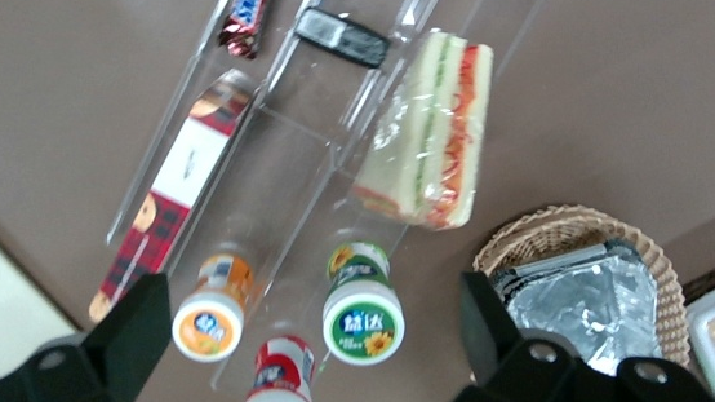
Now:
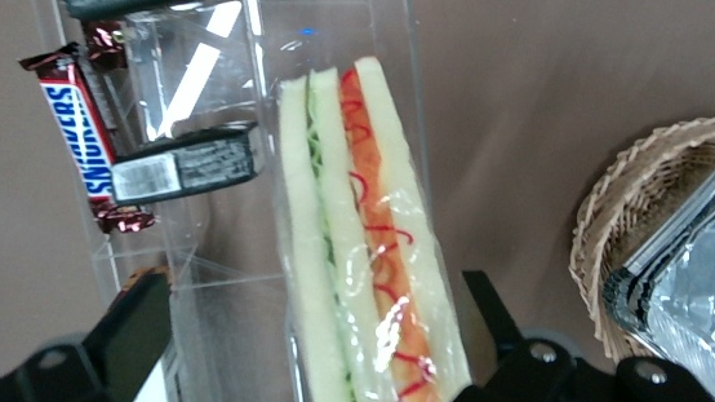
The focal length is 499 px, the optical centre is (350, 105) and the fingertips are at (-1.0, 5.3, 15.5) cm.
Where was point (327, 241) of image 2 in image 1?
[431, 117]
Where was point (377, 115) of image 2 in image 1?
[481, 77]
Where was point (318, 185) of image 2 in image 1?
[436, 89]
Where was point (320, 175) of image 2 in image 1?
[439, 85]
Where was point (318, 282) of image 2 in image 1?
[419, 132]
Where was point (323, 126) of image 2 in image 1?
[449, 64]
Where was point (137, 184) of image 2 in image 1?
[315, 28]
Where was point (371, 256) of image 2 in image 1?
[448, 136]
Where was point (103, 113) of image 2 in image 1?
out of view
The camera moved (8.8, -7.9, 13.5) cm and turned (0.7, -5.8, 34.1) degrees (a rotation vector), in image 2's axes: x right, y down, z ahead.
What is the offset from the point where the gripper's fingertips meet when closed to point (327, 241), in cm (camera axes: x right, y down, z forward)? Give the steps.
Match in image 1: (431, 117)
Lens distortion: small
Without the rotation = (431, 117) rotated by (-0.7, 5.8, -34.1) degrees = (475, 60)
Parallax in y = 60 - 241 = -181 px
Pixels from centre = 60 - 105 = -45 px
Depth = (focal length * move down - pixels from centre * move ahead) / parallax = (499 * (-7.9) - (-45) * 13.5) / (-181) = (-3942.1 - (-607.5)) / (-181) = -3334.6 / (-181) = 18.4 cm
Right of the camera = (x - centre x) * depth / focal length = (327 - 350) * 18.4 / 499 = -0.8 cm
Down from the camera = (y - centre y) * depth / focal length = (241 - 105) * 18.4 / 499 = 5.0 cm
From the fingertips = (right, down, depth) - fingertips = (-0.8, 5.0, 18.4) - (-1.0, 5.3, 15.5) = (0.2, -0.3, 2.9) cm
Is that point where the fingertips would close? no
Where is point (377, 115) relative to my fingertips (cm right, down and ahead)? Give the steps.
Match in image 1: (481, 77)
Lens distortion: small
Without the rotation = (481, 77) rotated by (-0.7, 5.8, -34.1) degrees = (495, -3)
Parallax in x = 495 - 377 = 118 px
Pixels from centre = 495 - 350 = 145 px
Depth = (focal length * move right - pixels from centre * move ahead) / parallax = (499 * 8.8 - 145 * 13.5) / 118 = (4391.2 - 1957.5) / 118 = 2433.7 / 118 = 20.6 cm
Right of the camera = (x - centre x) * depth / focal length = (377 - 350) * 20.6 / 499 = 1.1 cm
Down from the camera = (y - centre y) * depth / focal length = (115 - 105) * 20.6 / 499 = 0.4 cm
From the fingertips = (right, down, depth) - fingertips = (1.1, 0.4, 20.6) - (-1.0, 5.3, 15.5) = (2.1, -4.9, 5.1) cm
Is that point where the fingertips would close? no
